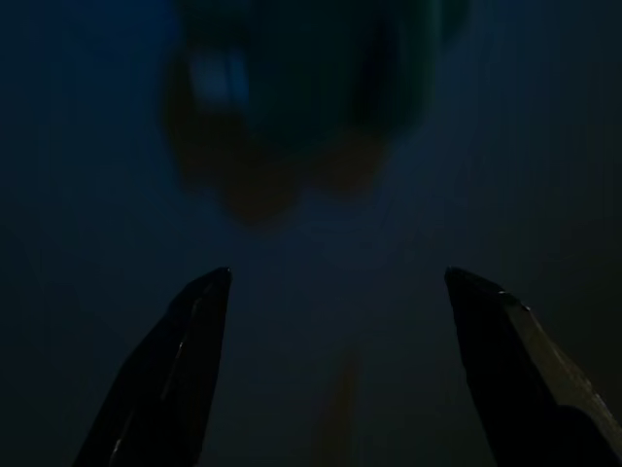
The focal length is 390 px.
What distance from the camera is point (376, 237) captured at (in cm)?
17.0

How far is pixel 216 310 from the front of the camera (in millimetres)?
95

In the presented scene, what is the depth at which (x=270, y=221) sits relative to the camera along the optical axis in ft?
0.499

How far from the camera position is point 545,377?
66 millimetres

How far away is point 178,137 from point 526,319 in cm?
11.3

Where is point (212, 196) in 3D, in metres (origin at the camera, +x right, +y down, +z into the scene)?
(-0.036, -0.014, 0.142)

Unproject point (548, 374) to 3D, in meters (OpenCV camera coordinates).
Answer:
(0.041, 0.024, 0.066)

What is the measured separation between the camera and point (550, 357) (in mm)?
68

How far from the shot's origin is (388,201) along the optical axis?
0.163m

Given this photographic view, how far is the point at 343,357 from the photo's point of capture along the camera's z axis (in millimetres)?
192

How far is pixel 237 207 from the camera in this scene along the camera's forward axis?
0.146m

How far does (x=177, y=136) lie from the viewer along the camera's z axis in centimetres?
12.9

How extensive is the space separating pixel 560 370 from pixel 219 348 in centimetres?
7.5

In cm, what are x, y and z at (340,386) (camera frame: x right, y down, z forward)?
(1.5, 7.9, 20.0)
